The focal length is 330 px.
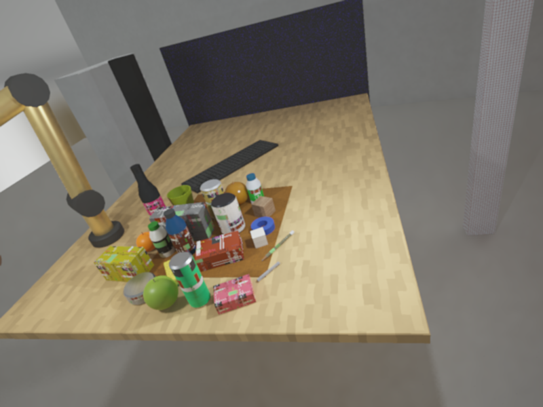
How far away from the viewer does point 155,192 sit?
1.017 m

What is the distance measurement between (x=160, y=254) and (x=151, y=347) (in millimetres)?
1105

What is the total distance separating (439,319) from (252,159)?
1.149m

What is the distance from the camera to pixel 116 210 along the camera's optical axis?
4.232 ft

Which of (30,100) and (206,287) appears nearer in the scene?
(206,287)

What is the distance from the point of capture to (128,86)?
1.887m

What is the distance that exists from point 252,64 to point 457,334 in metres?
1.676

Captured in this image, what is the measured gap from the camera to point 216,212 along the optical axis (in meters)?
0.927

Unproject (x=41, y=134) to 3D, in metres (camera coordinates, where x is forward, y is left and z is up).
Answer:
(0.905, 0.638, 0.191)

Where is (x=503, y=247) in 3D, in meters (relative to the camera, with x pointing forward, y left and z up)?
(1.803, -1.278, -0.241)

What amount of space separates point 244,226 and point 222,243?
0.399ft

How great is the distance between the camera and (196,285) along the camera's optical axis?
72.7cm

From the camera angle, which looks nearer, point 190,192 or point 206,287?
point 206,287

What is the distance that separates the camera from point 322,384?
1.416 m

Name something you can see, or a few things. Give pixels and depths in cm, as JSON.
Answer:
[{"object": "bottle", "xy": [146, 190], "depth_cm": 100.3}]

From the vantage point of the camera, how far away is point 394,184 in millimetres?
2554

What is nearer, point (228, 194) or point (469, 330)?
point (228, 194)

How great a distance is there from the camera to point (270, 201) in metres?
0.997
